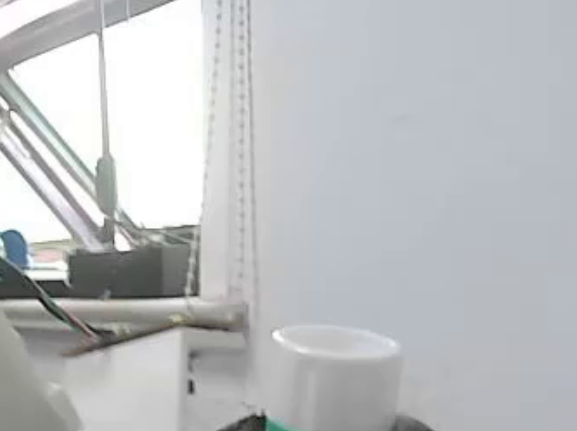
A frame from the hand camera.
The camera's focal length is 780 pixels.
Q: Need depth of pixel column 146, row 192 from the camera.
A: ~984 mm
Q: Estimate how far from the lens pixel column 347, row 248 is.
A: ~562 mm
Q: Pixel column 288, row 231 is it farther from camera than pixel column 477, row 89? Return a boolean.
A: True
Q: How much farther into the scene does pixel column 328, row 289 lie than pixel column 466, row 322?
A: ~83 mm
